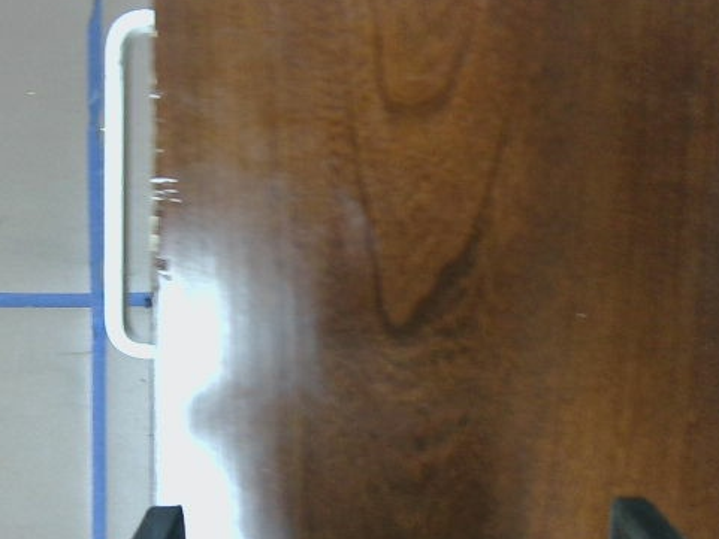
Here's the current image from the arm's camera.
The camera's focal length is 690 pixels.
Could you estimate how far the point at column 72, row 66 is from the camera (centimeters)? roughly 48 centimeters
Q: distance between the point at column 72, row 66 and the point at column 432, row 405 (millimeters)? roughly 360 millimeters
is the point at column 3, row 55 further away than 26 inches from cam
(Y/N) N
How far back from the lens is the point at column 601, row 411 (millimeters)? roughly 293 millimeters
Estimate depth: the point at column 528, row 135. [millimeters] roughly 284 millimeters
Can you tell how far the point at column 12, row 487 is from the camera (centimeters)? roughly 50 centimeters
